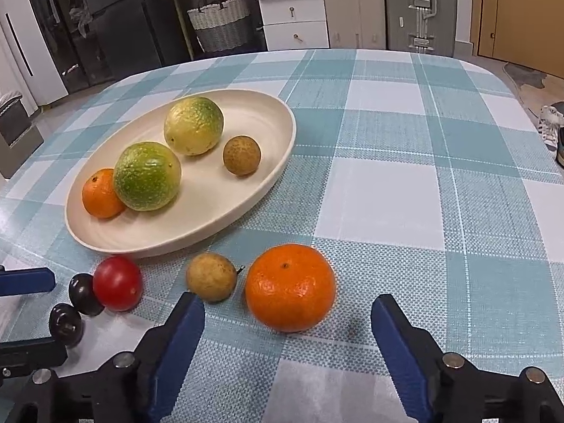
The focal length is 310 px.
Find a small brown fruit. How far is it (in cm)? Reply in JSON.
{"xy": [212, 276], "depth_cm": 15.5}
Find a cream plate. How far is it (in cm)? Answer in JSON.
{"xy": [268, 120], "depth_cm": 26.9}
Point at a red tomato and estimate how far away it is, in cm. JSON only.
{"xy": [117, 282], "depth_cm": 15.7}
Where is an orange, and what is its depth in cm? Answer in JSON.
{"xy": [290, 287], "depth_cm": 13.4}
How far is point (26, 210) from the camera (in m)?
0.280
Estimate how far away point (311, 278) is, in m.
0.136
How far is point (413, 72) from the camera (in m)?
0.335
